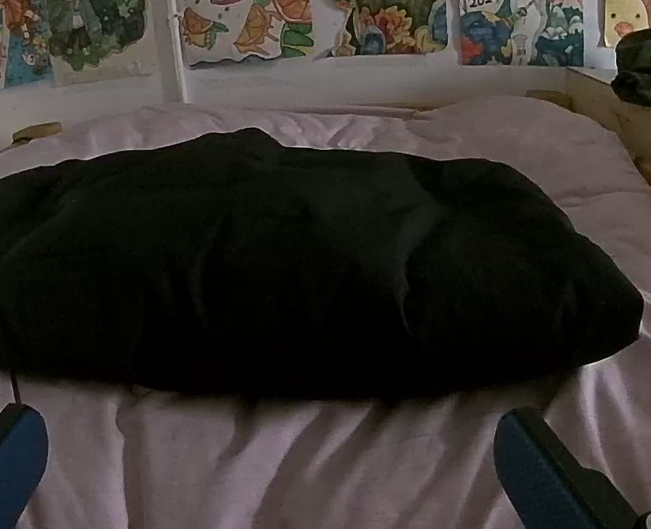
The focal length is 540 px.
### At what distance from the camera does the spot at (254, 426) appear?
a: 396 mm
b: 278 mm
b

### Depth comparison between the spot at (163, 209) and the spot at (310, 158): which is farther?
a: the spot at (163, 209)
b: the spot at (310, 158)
b

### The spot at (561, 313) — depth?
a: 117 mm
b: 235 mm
b

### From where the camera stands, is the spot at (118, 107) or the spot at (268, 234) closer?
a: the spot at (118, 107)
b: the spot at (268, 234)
b

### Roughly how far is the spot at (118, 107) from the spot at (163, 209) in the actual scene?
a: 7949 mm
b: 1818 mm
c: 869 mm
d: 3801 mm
c

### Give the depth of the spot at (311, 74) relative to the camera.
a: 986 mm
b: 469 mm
a

